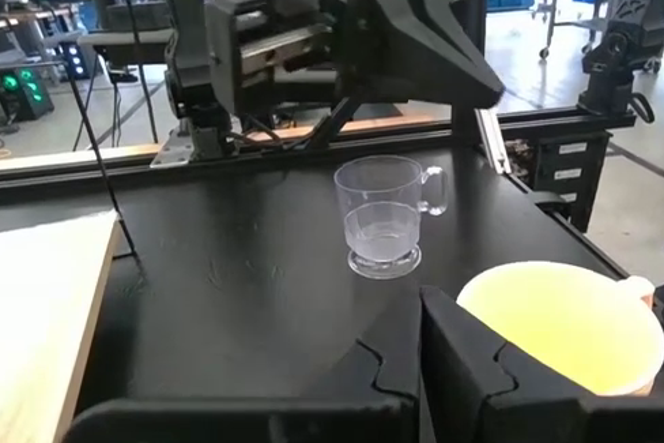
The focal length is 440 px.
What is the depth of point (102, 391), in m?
0.290
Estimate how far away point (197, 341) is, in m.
0.326
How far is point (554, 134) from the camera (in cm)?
68.8
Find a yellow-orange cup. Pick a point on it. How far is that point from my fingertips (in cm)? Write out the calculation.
Where the fingertips would meet: pixel (419, 309), depth ~ 11.0 cm
Yellow-orange cup: pixel (569, 322), depth ~ 21.4 cm
Ahead = object depth - fingertip depth = 21.4 - 11.0 = 10.4 cm
Right of the fingertips ~ 8.3 cm
Down from the fingertips ~ 2.5 cm
Distance = sqrt(ahead**2 + right**2 + down**2) = sqrt(10.4**2 + 8.3**2 + 2.5**2) = 13.5 cm
